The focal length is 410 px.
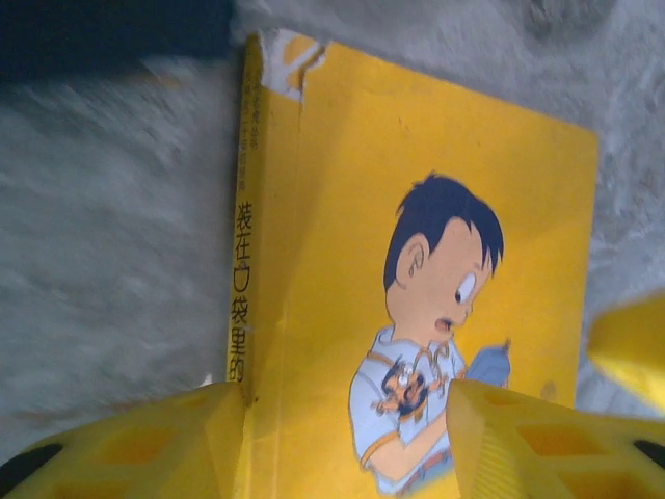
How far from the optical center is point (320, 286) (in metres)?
0.10

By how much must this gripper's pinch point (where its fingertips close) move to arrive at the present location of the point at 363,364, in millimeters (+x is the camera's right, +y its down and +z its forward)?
(6, -3, 20)

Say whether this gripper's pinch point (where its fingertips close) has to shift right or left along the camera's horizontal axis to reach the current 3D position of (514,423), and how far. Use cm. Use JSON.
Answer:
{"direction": "right", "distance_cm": 2.9}

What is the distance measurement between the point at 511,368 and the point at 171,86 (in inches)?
5.63

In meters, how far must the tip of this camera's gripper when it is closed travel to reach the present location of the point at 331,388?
0.02

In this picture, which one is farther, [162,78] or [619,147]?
[619,147]

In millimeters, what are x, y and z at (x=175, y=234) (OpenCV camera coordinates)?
(-37, -4, 93)

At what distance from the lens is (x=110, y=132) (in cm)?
8.3

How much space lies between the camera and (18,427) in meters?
0.08

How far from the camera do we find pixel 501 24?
0.15 meters

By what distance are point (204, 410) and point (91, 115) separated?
62 mm

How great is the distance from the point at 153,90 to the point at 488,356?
13.0cm

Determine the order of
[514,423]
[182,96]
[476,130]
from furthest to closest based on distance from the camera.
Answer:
[476,130] → [182,96] → [514,423]

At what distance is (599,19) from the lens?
0.614 feet

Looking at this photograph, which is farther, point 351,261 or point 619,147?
point 619,147

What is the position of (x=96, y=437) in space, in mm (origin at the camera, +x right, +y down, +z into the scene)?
(-40, 31, 66)

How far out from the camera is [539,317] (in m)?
0.16

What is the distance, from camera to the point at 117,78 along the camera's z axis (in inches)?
3.23

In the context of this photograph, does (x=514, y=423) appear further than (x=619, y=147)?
No

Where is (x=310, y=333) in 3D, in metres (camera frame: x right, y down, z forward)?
(-0.007, 0.021, 0.102)

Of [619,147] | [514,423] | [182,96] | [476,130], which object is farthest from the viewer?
[619,147]

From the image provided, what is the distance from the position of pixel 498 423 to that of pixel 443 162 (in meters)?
0.07

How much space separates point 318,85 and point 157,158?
40mm

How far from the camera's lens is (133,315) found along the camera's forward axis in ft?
0.30

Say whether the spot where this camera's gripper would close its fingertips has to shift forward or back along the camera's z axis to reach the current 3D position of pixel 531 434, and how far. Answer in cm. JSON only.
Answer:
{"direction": "back", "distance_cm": 2.4}

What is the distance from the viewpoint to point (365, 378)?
114 millimetres

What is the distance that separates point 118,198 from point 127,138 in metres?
0.01
